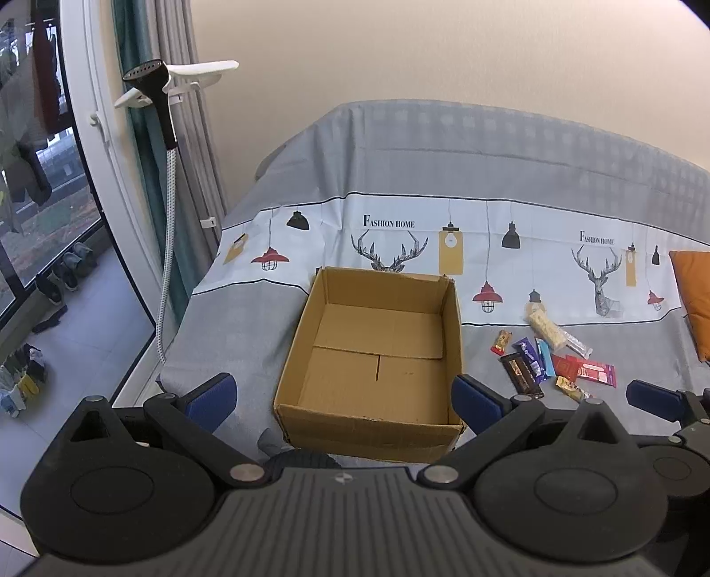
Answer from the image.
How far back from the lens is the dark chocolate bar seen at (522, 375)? 61.5 centimeters
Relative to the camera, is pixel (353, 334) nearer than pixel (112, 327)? yes
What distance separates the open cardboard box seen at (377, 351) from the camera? 67.5 centimeters
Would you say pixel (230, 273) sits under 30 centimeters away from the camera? no
